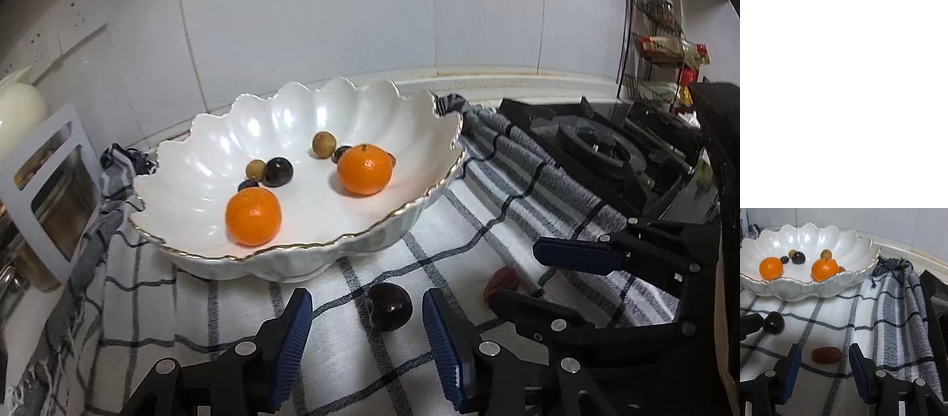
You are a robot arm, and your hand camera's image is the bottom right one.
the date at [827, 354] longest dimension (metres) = 0.033
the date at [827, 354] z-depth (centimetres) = 14.2
